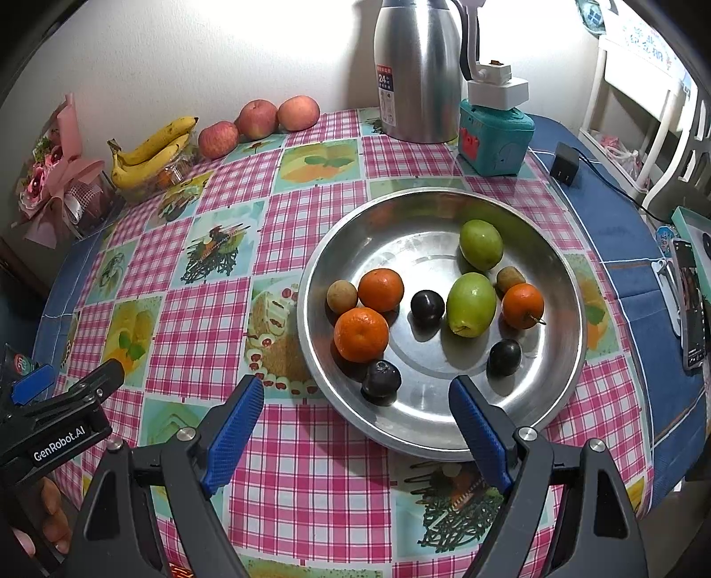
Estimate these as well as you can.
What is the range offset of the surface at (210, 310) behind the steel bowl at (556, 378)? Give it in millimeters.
94 millimeters
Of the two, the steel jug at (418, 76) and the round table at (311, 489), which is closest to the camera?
The round table
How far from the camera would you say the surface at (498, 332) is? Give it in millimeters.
203 millimeters
